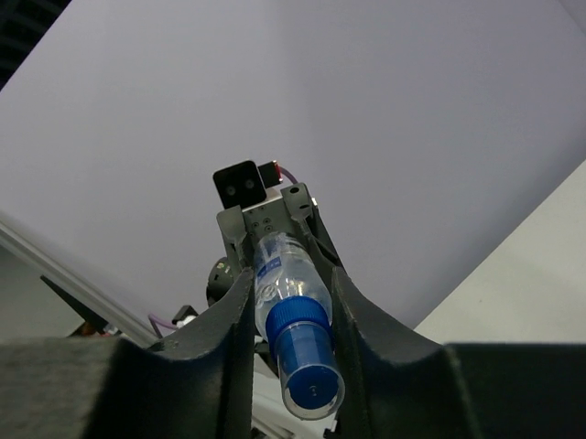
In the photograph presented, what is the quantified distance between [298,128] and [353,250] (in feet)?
0.91

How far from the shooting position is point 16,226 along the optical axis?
0.72m

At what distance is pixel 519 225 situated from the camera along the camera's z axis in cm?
72.4

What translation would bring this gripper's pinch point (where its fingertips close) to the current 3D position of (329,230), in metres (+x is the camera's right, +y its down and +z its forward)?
(0.062, -0.006, 0.607)

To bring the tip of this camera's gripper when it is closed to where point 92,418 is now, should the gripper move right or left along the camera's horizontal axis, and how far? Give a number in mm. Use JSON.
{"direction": "left", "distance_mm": 16}

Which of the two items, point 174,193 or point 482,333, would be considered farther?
point 174,193

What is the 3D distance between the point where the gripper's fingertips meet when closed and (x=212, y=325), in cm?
6.4

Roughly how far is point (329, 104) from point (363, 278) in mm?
369

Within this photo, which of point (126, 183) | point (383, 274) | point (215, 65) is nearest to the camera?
point (215, 65)

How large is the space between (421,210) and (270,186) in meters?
0.50

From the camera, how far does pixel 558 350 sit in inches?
1.33

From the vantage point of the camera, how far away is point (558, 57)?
691 mm

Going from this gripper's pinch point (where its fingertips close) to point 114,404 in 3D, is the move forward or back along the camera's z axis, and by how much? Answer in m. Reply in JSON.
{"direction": "back", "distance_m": 0.117}

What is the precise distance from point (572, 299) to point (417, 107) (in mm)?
420

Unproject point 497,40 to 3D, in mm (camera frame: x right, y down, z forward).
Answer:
(376, -352, 679)

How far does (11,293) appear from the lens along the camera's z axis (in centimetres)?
277.4

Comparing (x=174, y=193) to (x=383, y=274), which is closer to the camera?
(x=174, y=193)

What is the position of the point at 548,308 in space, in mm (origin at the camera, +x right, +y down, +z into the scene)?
(377, 127, 539)

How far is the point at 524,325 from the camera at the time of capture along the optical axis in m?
0.55

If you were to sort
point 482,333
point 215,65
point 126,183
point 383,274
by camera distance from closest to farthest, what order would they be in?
point 482,333 < point 215,65 < point 126,183 < point 383,274

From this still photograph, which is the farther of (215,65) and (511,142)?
(511,142)

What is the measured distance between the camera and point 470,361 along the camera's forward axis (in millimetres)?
34

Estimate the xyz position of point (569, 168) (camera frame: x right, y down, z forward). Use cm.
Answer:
(56.1, -11.8, 74.2)

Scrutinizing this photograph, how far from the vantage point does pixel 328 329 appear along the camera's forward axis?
0.09 meters

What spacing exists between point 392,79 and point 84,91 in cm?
58.3

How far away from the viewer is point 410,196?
2.441 ft

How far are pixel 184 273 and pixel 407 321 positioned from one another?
0.51m
